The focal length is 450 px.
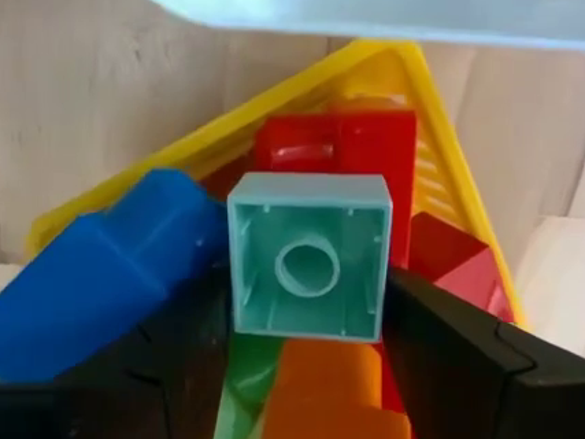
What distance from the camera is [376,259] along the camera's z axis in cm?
9.0

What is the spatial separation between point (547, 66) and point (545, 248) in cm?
7.5

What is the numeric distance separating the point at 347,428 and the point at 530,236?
0.457 feet

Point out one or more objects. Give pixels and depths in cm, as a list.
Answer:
- blue block (88, 294): 8.6 cm
- pale green block (310, 258): 9.3 cm

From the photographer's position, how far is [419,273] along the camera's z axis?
117 mm

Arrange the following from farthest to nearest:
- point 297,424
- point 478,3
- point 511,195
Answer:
point 511,195
point 478,3
point 297,424

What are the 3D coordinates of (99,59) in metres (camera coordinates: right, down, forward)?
(-0.069, -0.057, 0.154)

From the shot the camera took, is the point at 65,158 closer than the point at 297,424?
No

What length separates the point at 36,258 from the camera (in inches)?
3.32

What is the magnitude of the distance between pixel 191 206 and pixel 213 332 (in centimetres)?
2.7

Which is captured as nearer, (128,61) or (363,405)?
(363,405)

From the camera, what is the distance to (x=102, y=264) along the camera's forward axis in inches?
3.37

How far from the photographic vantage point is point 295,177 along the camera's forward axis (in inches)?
3.75

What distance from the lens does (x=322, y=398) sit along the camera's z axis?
0.10 meters

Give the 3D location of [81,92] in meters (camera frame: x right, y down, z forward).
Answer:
(-0.077, -0.046, 0.157)

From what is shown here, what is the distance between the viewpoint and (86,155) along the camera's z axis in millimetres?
165

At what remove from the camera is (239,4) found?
7.9cm

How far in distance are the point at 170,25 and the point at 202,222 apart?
92mm
